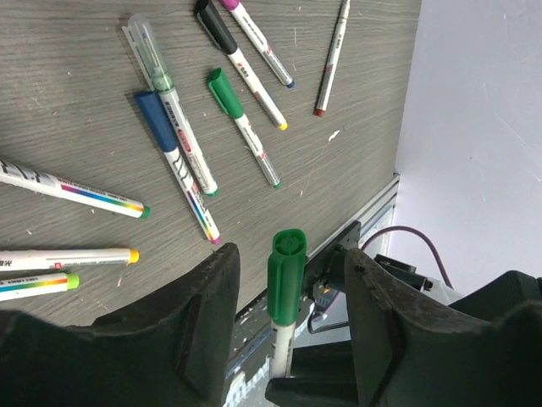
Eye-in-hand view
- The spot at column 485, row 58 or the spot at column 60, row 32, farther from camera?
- the spot at column 485, row 58
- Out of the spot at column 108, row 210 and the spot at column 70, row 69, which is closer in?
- the spot at column 70, row 69
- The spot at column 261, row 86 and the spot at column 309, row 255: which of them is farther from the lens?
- the spot at column 309, row 255
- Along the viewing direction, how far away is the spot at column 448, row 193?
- about 713 millimetres
